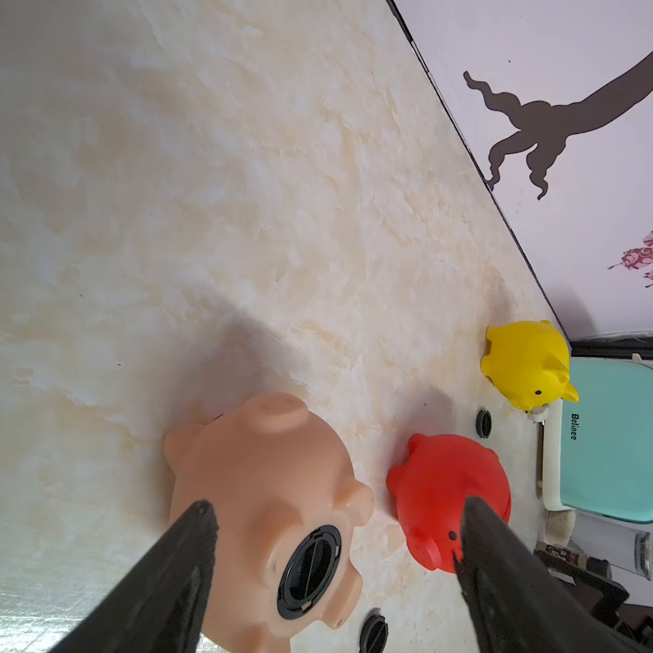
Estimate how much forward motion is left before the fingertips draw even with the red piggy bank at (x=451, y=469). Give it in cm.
Ignoring sideways offset, the red piggy bank is ahead of the fingertips along the tool axis by 17.9 cm.
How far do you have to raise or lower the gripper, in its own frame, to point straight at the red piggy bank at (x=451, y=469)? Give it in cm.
The up/down offset of the red piggy bank at (x=451, y=469) from the tool axis, in the gripper's own frame, is 18.5 cm down.
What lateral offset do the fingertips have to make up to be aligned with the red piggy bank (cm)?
The side offset from the fingertips to the red piggy bank works out to 11.0 cm right.
